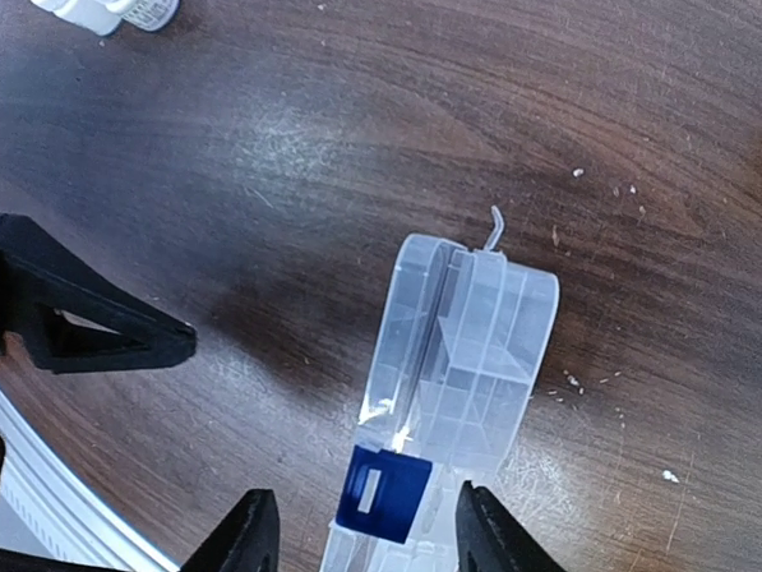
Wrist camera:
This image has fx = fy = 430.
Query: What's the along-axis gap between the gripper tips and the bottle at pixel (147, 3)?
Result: ~158 mm
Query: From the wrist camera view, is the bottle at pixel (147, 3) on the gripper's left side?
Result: yes
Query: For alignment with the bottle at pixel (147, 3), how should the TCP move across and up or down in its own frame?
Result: 115 mm left, 149 mm up
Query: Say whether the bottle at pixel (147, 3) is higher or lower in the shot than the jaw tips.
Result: higher
